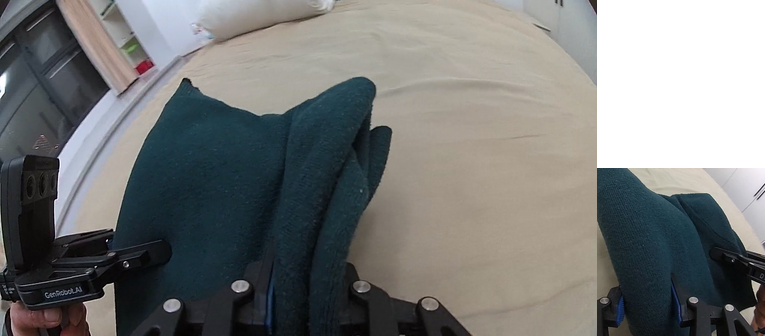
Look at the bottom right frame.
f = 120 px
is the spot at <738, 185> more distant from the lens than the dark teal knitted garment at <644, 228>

yes

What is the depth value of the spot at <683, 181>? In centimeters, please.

56.8 centimeters

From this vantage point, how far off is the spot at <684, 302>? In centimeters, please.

8.2 centimeters

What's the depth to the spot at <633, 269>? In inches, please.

3.3 inches

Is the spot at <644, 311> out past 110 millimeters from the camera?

no

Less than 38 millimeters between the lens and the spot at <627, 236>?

no

